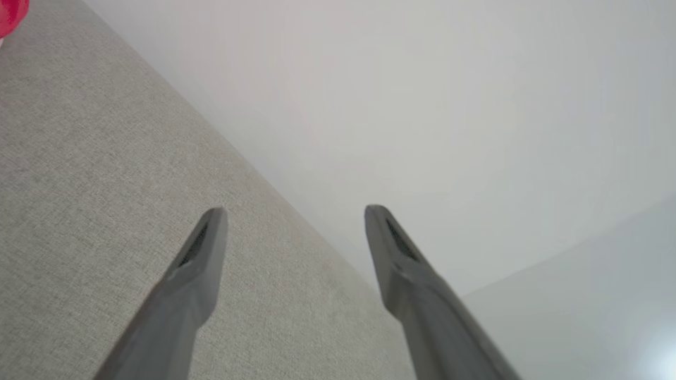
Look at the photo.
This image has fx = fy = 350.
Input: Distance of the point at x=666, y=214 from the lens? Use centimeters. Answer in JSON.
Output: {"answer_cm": 77.8}
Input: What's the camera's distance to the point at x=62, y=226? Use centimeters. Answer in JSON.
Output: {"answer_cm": 18.9}
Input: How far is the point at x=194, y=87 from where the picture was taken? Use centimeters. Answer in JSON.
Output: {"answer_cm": 53.0}
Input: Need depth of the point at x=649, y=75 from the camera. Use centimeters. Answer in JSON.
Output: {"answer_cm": 59.7}
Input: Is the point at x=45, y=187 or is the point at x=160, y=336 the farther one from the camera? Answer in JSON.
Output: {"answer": "point at x=45, y=187"}
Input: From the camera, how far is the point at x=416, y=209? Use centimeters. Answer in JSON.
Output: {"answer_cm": 71.5}
